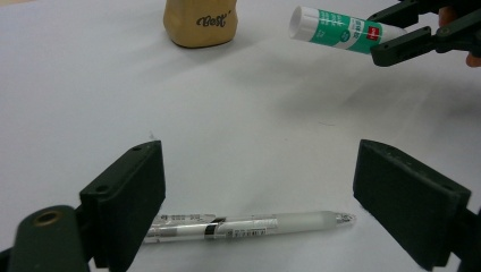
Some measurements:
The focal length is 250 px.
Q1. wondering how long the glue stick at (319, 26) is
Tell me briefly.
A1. Roughly 3.3 inches at its longest.

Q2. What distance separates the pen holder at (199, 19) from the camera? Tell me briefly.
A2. Maybe 9.9 inches.

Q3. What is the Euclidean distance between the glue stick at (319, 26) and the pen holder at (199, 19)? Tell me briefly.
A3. Just about 4.8 inches.

